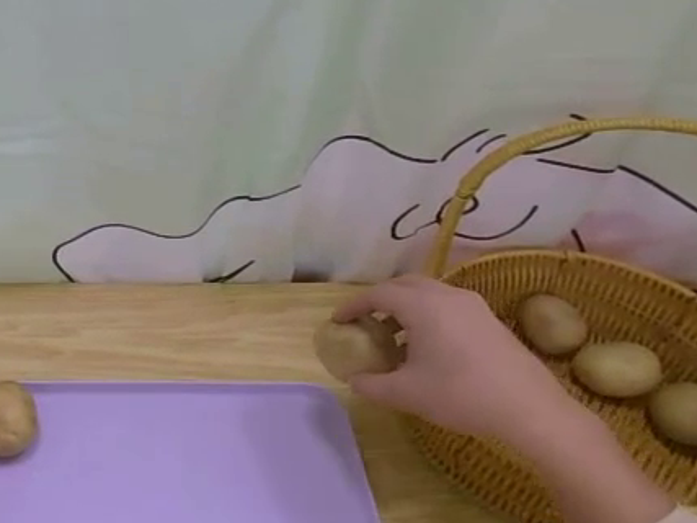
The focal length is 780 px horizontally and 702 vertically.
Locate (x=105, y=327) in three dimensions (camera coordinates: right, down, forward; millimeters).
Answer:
(-208, 66, 675)

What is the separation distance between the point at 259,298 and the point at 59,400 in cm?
22.0

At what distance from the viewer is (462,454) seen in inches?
23.83

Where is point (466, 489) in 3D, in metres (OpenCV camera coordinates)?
(0.078, 0.180, 0.625)

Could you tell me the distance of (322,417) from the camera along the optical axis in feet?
2.099

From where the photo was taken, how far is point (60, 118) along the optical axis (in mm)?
520

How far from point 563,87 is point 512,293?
206mm

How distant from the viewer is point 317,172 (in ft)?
2.297

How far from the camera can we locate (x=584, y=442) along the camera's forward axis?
0.460 meters

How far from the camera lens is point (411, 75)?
1.982 feet

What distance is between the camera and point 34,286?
695 millimetres

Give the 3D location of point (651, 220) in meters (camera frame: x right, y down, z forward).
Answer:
(0.240, -0.039, 0.775)

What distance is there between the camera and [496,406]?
0.468 metres

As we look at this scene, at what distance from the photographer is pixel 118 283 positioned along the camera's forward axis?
0.725m
